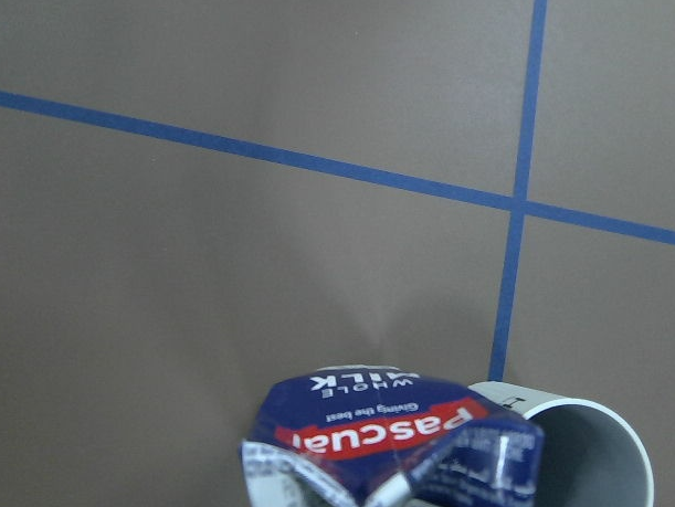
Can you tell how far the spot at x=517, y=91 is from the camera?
About 36.4 cm.

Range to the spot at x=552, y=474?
About 31.0 cm.

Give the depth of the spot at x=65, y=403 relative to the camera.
About 31.0 cm.

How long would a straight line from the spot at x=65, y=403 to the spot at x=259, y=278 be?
About 13.7 cm.

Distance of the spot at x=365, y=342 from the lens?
About 33.2 cm.

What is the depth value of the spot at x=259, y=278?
About 33.1 cm.

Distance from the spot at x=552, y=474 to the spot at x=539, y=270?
About 13.0 cm.

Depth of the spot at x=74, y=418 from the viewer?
About 31.0 cm.

